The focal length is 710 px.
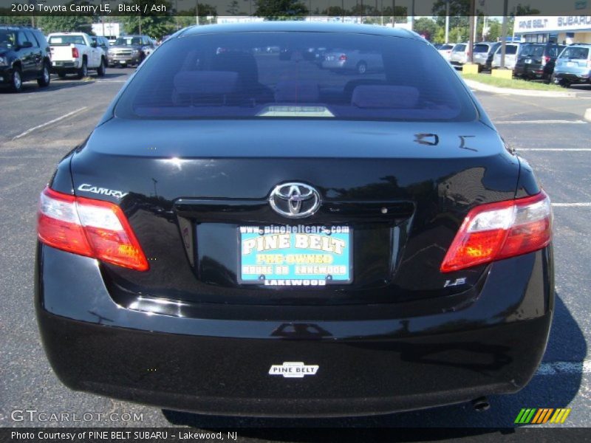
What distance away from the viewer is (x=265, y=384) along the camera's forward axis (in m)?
2.37

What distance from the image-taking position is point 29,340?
12.6ft

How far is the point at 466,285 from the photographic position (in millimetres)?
2426

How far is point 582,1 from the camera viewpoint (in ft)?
196

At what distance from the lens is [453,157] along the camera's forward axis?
7.94 ft

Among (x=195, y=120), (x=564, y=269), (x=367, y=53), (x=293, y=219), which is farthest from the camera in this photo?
(x=564, y=269)

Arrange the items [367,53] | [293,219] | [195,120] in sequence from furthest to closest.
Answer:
[367,53], [195,120], [293,219]

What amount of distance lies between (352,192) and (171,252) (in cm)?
65

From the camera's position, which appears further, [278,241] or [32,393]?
[32,393]

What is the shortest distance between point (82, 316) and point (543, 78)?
32.3m

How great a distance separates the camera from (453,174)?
2.39m

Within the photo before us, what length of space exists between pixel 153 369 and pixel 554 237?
14.5 ft

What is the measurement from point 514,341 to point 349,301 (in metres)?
0.60

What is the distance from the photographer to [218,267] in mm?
2381

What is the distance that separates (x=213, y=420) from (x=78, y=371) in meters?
0.78

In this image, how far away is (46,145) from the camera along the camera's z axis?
10.7 m

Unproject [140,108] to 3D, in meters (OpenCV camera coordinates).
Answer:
(-0.66, -0.48, 3.01)

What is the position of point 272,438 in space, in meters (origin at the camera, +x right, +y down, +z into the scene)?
(-0.09, 0.90, 2.93)

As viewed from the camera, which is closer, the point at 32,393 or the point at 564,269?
the point at 32,393

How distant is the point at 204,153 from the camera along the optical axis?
238cm

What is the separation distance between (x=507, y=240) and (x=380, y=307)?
0.50 metres

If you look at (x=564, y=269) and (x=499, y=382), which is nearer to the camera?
(x=499, y=382)

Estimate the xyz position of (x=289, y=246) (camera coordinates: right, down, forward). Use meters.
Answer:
(-0.02, 0.08, 2.34)
